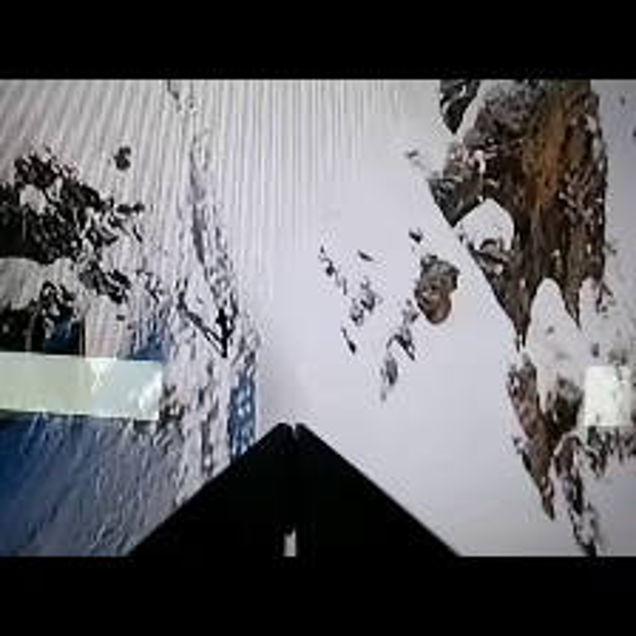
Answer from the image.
(1) I want to know how far the spot at (265, 447) is from the camera. Roughly is fine.
Solution: about 6 in
(2) Any idea how far the spot at (268, 481) is from the spot at (276, 444)? Roughly is fine.
Solution: about 1 in
(3) what depth is the spot at (268, 481) at
Roughly is fine.
Solution: about 5 in
(4) Report the depth value at the spot at (276, 444). Roughly is fine.
Solution: about 6 in
